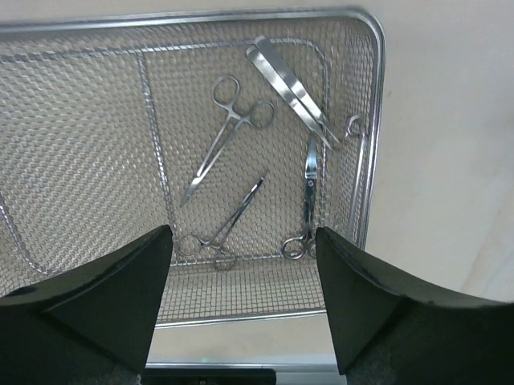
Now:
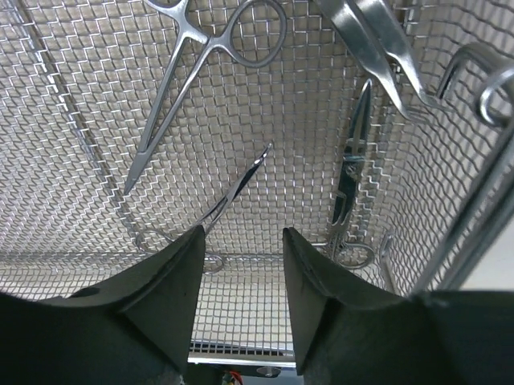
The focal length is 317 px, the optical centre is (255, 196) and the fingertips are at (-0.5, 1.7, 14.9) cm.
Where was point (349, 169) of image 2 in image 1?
[309, 183]
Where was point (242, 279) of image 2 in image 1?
[250, 277]
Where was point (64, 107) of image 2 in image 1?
[156, 155]
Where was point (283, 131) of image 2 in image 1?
[274, 162]
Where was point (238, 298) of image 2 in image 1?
[248, 294]
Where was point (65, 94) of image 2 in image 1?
[159, 147]
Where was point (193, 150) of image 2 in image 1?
[225, 176]
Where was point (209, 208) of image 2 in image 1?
[230, 216]
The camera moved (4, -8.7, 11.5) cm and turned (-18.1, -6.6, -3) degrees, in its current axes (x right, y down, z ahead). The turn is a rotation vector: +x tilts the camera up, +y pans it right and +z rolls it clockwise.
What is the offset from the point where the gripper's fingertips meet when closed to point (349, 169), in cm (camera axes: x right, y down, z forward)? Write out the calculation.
Match in image 1: (309, 183)
Lens distortion: small
Corrected for the turn = (309, 183) rotated by (18.1, 6.6, 3) degrees = (356, 80)
Parallax in y = 80 - 169 = -89 px
Pixels from centre = 80 - 196 = -116 px
Depth = (focal length * move down - pixels from centre * move ahead) / parallax = (317 * (-8.7) - (-116) * 11.5) / (-89) = (-2757.9 - (-1334)) / (-89) = -1423.9 / (-89) = 16.0 cm
Right of the camera = (x - centre x) * depth / focal length = (349 - 255) * 16.0 / 317 = 4.7 cm
Down from the camera = (y - centre y) * depth / focal length = (169 - 196) * 16.0 / 317 = -1.4 cm
Offset = (right, down, depth) - fingertips = (4.7, -1.4, 16.0) - (-0.5, 1.7, 14.9) = (5.2, -3.1, 1.1) cm
Between the fingers? no
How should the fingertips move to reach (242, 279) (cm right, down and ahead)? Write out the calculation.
Match in image 1: (250, 277)
Lens distortion: small
Corrected for the turn = (250, 277) rotated by (18.1, 6.6, 3) degrees = (285, 176)
Parallax in y = 176 - 279 = -103 px
Pixels from centre = 176 - 196 = -20 px
Depth = (focal length * move down - pixels from centre * move ahead) / parallax = (317 * (-8.7) - (-20) * 11.5) / (-103) = (-2757.9 - (-230)) / (-103) = -2527.9 / (-103) = 24.5 cm
Right of the camera = (x - centre x) * depth / focal length = (242 - 255) * 24.5 / 317 = -1.0 cm
Down from the camera = (y - centre y) * depth / focal length = (279 - 196) * 24.5 / 317 = 6.4 cm
Offset = (right, down, depth) - fingertips = (-1.0, 6.4, 24.5) - (-0.5, 1.7, 14.9) = (-0.5, 4.7, 9.6) cm
Between the fingers? no
